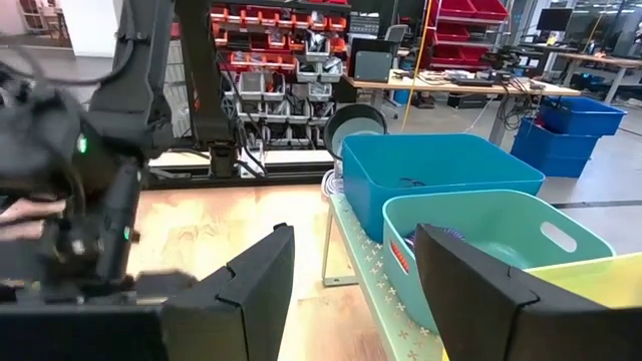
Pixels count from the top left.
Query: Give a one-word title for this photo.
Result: Workshop
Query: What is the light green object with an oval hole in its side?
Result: It is an open plastic bin with a handle hole.
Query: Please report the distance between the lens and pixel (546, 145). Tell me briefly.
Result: Looks like 9 feet.
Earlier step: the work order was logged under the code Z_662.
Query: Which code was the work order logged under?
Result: The work order was logged under the code Z_662.
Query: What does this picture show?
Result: A robot's wrist camera looks past dark gripper fingers at open plastic bins beside a wooden surface, with shelves and desks in the background.
